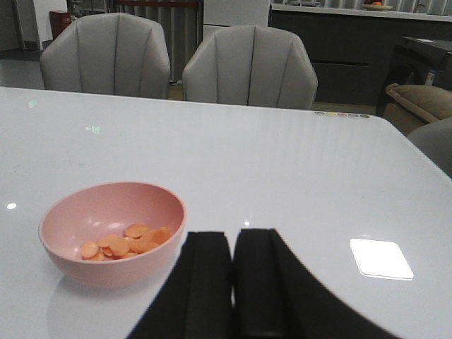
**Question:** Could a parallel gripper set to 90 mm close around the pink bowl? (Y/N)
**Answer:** N

